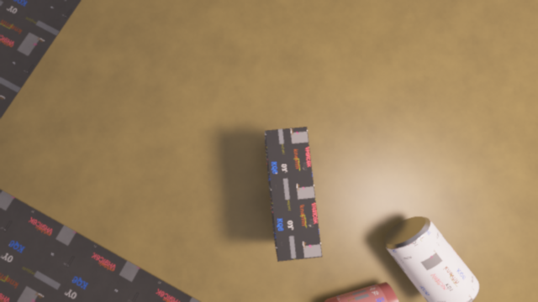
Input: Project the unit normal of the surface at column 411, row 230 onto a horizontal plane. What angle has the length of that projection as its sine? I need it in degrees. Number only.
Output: 90
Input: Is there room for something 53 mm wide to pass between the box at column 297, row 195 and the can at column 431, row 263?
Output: yep
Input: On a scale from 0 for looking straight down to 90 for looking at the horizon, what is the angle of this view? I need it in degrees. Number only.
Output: 7
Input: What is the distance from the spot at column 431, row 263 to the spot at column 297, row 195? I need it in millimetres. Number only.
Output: 207
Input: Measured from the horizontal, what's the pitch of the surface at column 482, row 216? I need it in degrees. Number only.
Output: 0
